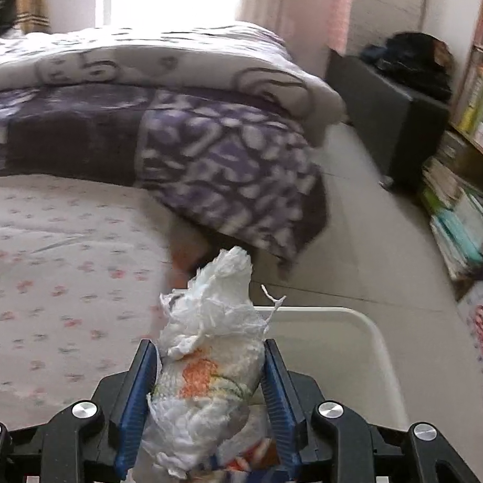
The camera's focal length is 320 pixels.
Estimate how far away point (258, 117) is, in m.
0.470
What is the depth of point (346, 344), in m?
0.342
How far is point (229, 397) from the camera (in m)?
0.099
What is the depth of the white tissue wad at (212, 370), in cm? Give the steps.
Actual size ~ 3.5 cm
Opposite edges: (161, 363), (260, 378)
Apparent size = sqrt((260 - 161)**2 + (378 - 363)**2) = 100 px
Distance = focal length * actual size / apparent size = 320 * 3.5 / 100 = 11.2 cm
